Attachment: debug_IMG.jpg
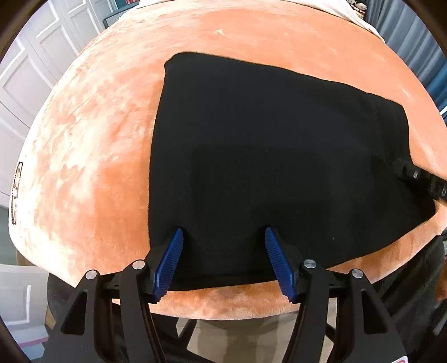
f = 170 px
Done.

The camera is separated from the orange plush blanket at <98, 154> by 16.9 cm.
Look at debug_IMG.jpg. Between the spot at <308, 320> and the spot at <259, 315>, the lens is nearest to the spot at <308, 320>.
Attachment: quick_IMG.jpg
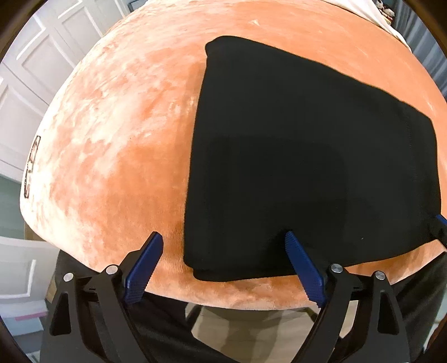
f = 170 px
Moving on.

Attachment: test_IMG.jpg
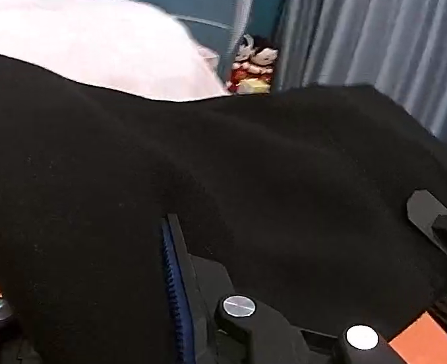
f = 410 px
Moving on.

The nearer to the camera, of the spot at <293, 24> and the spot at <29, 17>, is the spot at <29, 17>.
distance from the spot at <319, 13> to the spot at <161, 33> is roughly 126.1 cm
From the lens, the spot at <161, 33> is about 113.4 cm away.
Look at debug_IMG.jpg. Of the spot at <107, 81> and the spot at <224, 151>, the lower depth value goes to the spot at <224, 151>.
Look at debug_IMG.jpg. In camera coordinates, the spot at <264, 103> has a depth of 15.4 cm.
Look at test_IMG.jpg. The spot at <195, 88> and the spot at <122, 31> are 26.7 cm apart.
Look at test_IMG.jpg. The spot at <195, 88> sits 117.4 cm from the camera.
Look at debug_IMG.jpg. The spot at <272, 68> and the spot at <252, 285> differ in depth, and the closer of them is the spot at <252, 285>.
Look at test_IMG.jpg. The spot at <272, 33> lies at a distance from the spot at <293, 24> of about 16.1 cm.
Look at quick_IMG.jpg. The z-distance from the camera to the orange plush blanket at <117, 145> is 16.9 cm.
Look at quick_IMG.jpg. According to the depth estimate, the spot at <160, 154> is 16.3 cm from the camera.
